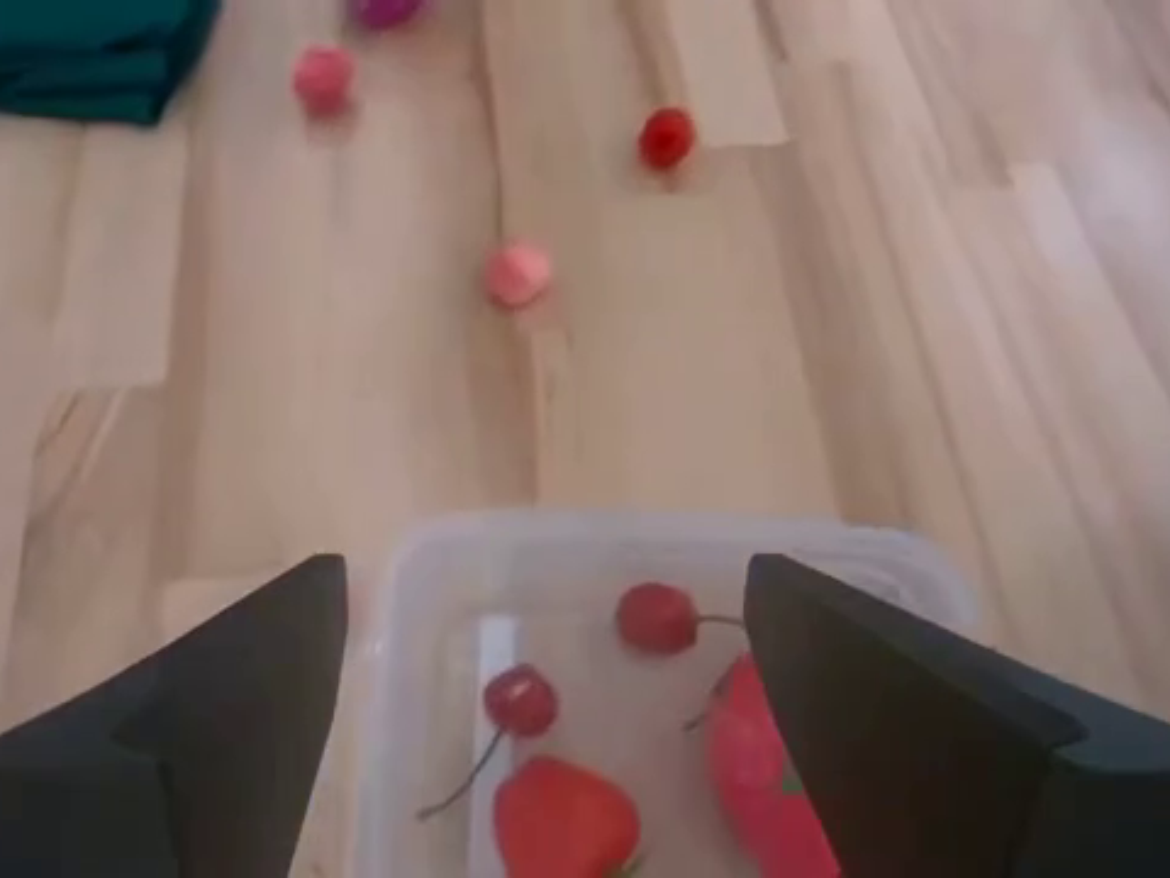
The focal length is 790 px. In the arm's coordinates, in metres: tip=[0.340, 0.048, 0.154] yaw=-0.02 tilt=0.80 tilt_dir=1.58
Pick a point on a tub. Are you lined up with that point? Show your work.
Tub: pixel (649, 567)
Going straight down, the gripper lands at: (531, 713)
Offset right in the picture ≈ 0.043 m
Offset up in the picture ≈ 0.051 m
Picture right, in the arm's axes = (cos(yaw), sin(yaw)) = (cos(-0.02), sin(-0.02)) = (1.000, -0.020)
Picture up, in the arm's axes = (-sin(yaw), cos(yaw)) = (0.020, 1.000)
Move = offset right * picture right + offset up * picture up = 0.043 * (1.000, -0.020) + 0.051 * (0.020, 1.000) = (0.044, 0.050) m
Goal = tip + move = (0.340, 0.048) + (0.044, 0.050) = (0.384, 0.098) m
Length of the move = sqrt(0.044^2 + 0.050^2) = 0.067 m
Lined up (within 0.02 m)? 0.067 >= 0.02, so no
